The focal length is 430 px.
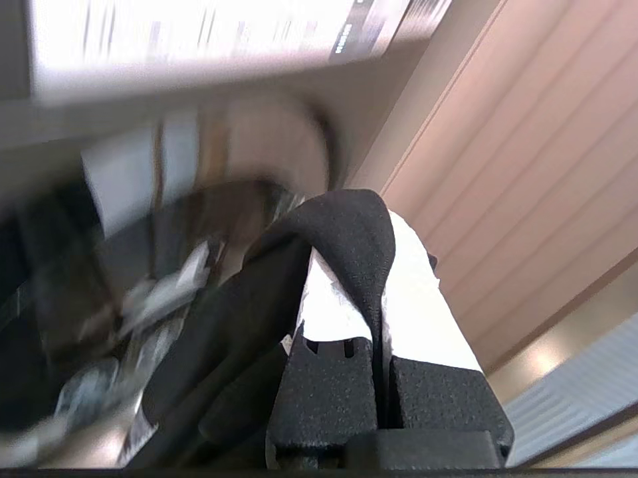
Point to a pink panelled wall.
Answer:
(565, 133)

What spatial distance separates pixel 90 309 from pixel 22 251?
4.06 inches

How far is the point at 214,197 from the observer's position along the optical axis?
0.343 metres

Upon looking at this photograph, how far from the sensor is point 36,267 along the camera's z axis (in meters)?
0.244

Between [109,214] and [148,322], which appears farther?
[148,322]

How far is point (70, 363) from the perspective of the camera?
13.57 inches

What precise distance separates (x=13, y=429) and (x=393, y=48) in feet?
1.481

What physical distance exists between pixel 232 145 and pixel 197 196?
0.158 ft

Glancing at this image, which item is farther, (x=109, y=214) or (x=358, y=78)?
(x=358, y=78)

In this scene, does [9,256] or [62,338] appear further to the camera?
[62,338]

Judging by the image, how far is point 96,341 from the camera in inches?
13.98

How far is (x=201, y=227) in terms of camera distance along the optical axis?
0.363m

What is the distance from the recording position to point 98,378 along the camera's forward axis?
15.60 inches

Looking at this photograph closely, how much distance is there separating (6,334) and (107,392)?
18.5 centimetres

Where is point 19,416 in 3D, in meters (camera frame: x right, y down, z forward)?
(-0.230, 0.137, 0.336)

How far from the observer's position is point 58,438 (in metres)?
0.404

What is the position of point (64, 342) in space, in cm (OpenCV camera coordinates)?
(-18.7, 7.6, 32.2)

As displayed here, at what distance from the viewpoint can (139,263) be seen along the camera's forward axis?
0.328m

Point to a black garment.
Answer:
(351,233)
